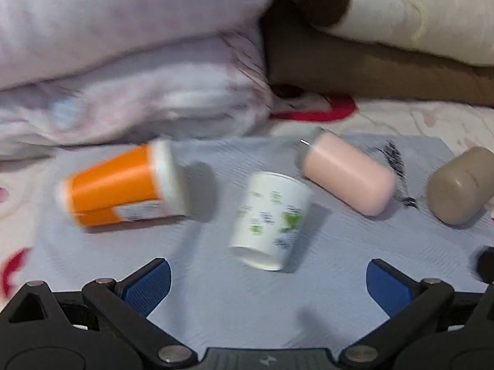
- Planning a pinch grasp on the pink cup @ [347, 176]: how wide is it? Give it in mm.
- 62 mm
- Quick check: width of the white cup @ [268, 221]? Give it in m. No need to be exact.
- 0.06 m
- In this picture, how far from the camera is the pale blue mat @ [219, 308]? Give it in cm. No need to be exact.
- 30 cm
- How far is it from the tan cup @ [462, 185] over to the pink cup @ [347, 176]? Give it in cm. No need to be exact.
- 14 cm
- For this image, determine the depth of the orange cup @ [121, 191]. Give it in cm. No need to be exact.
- 30 cm
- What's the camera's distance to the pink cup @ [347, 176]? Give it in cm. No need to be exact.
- 35 cm
